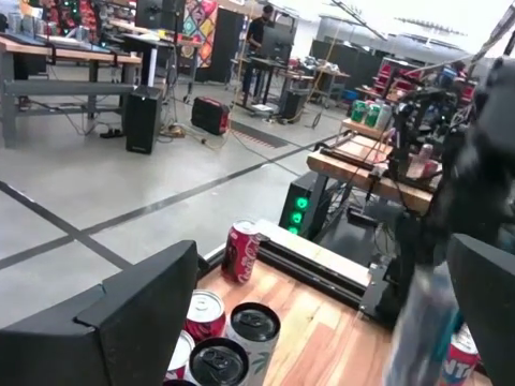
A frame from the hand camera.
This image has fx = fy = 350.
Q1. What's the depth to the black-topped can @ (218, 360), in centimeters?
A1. 31.1 centimeters

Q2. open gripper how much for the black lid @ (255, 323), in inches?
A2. 2.0 inches

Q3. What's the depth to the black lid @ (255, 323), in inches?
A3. 14.3 inches

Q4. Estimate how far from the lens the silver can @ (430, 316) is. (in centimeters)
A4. 30.3 centimeters

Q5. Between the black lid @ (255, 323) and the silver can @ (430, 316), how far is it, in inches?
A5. 6.8 inches

